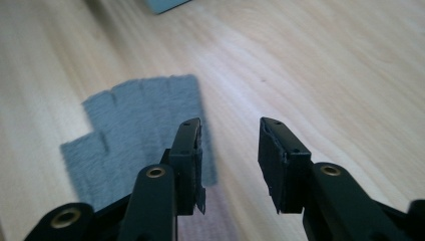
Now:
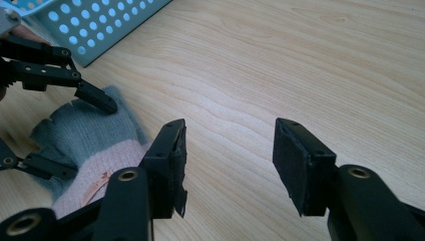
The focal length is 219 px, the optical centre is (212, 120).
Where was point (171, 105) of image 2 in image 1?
[259, 109]
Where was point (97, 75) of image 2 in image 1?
[173, 32]
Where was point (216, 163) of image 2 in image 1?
hidden
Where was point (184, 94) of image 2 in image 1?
[276, 100]
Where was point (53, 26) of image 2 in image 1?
out of view
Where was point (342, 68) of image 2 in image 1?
out of view
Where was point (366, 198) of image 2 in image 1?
on the gripper
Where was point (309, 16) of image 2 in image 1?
out of view
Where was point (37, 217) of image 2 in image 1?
on the gripper
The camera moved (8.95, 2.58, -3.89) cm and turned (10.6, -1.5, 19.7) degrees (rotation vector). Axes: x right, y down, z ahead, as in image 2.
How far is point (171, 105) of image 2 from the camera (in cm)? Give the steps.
Same point in image 1: (259, 109)
Lens distortion: small
Corrected for the turn = (259, 109) rotated by (-10.6, 1.5, -19.7) degrees = (265, 133)
Disparity in x = 265 - 171 = 94 px
Pixels from centre = 265 - 212 = 53 px
Depth = (focal length * move right - pixels from centre * move ahead) / disparity = (219 * 8.95 - 53 * (-3.89)) / 94 = (1960.05 - (-206.17)) / 94 = 2166.22 / 94 = 23.0 cm
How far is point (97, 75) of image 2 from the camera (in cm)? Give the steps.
Same point in image 1: (173, 32)
Lens distortion: small
Corrected for the turn = (173, 32) rotated by (-10.6, 1.5, -19.7) degrees = (161, 92)
Disparity in x = 161 - 97 = 64 px
Pixels from centre = 161 - 212 = -51 px
Depth = (focal length * move right - pixels from centre * move ahead) / disparity = (219 * 8.95 - (-51) * (-3.89)) / 64 = (1960.05 - 198.39) / 64 = 1761.66 / 64 = 27.5 cm
